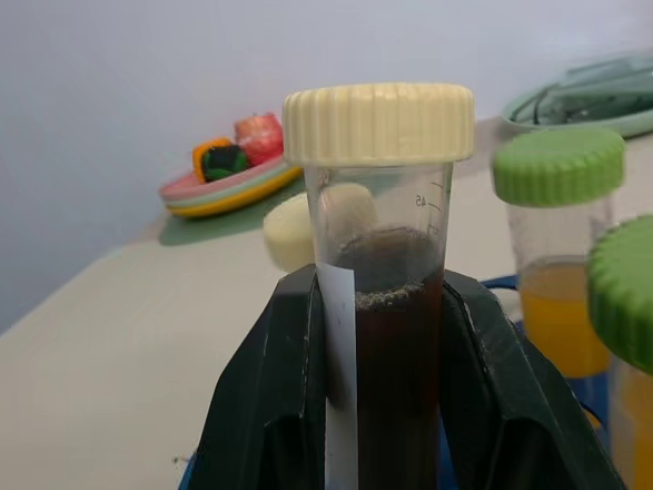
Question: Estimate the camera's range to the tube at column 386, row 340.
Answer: Roughly 75 mm

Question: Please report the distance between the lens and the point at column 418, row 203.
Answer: Roughly 71 mm

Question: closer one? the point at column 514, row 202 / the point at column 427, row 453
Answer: The point at column 427, row 453

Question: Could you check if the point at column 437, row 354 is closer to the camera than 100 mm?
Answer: Yes

